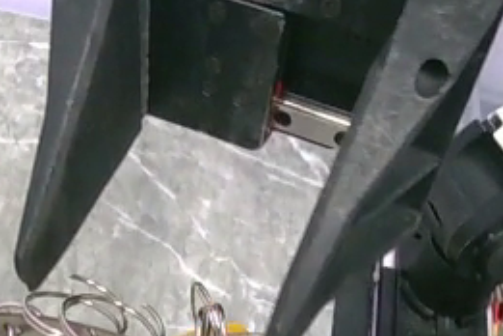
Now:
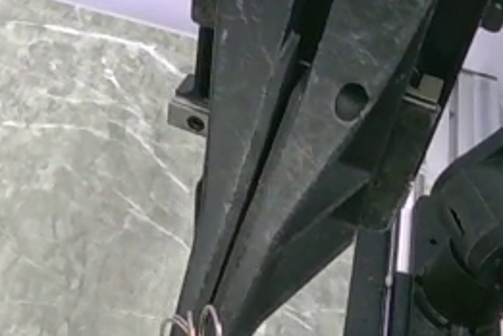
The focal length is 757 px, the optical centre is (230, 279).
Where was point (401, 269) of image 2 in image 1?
[387, 264]
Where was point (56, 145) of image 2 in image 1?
hidden
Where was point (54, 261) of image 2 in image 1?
hidden
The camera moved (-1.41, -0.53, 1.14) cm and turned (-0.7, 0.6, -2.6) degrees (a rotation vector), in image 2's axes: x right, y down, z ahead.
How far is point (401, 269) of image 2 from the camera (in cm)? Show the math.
Match in image 1: (387, 264)
Lens distortion: small
With the camera's turn undone = (387, 264) rotated by (0.7, -0.6, 2.6) degrees = (380, 262)
Shift in x = 380 − 401 = -21 px
Pixels from centre = 380 − 230 = 150 px
Depth = (focal length × move right − pixels from centre × move ahead) ÷ shift = (757 × (-1.41) − 150 × 1.14) ÷ (-21) = (-1067.37 − 171) ÷ (-21) = -1238.37 ÷ (-21) = 59.0 cm
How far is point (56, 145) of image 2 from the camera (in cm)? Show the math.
Match in image 1: hidden, so can't triangulate
Depth by eye ≈ 60.2 cm
